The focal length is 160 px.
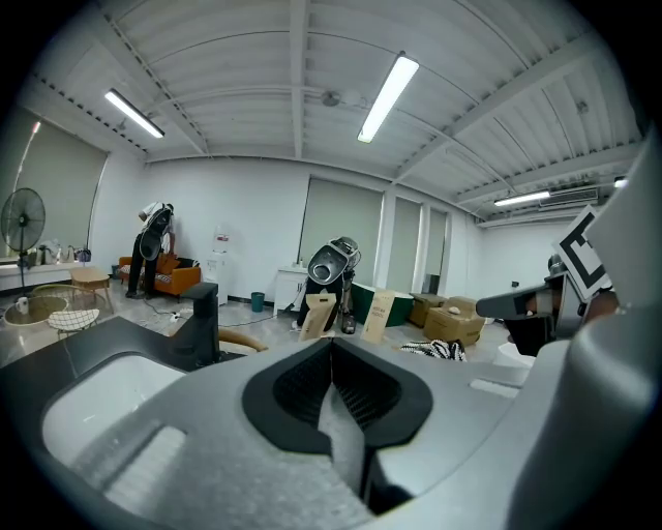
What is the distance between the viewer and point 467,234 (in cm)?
339.9

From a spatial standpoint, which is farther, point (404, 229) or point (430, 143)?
point (404, 229)

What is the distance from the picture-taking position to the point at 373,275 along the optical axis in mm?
3159

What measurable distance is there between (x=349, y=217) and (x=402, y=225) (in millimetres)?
1238

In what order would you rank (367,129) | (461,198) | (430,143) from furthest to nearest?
(461,198), (430,143), (367,129)

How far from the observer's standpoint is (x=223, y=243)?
2.308 metres

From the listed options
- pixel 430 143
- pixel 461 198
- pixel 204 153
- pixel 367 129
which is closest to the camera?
pixel 367 129

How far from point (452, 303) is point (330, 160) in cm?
326.0

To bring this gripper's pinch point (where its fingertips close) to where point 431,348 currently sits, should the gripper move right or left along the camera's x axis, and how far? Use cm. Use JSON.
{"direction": "right", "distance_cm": 69.5}

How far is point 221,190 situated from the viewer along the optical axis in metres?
2.499

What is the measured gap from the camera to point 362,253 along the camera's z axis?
3.115 meters

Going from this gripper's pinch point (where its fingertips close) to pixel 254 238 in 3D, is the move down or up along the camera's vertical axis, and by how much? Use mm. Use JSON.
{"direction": "up", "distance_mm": 486}

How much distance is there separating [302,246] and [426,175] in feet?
9.536

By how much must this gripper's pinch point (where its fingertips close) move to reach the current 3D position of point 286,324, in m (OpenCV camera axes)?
(-0.638, 0.835, 2.000)

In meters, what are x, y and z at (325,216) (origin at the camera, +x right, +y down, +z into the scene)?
(-0.092, -0.891, 2.973)

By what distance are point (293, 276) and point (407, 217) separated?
2756 millimetres

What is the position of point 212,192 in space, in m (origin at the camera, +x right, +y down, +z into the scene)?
(-2.273, -1.368, 2.462)

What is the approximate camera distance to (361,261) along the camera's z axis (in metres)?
3.116

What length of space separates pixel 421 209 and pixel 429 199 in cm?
34.6

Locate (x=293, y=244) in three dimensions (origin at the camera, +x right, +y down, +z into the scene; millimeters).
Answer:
(-668, -323, 2786)

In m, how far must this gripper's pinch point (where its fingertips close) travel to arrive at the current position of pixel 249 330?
2.057

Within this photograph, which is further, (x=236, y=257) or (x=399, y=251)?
(x=399, y=251)

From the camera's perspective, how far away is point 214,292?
26.7cm

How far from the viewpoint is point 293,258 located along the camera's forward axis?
2.785m

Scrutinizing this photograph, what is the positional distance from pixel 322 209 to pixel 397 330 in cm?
258.2

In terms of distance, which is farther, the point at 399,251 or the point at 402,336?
the point at 399,251

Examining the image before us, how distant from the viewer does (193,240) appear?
242.5 cm
